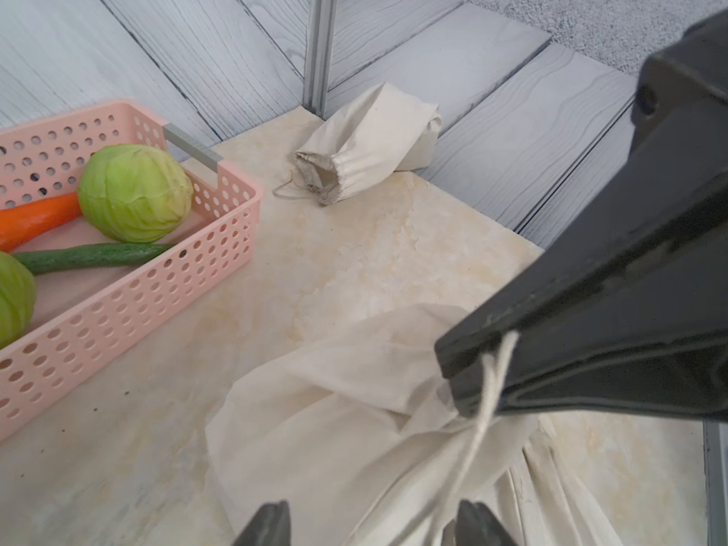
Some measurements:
(1) Lateral offset, tool tip to the pink basket at column 96, row 307 (centimeters)? Return JSON. Count right as positive.
Solution: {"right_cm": -18.8}
(2) if the hand moves 9.7 centimetres straight ahead, does it still fall short of the pink basket at column 96, row 307
Return JSON.
Solution: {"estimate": true}
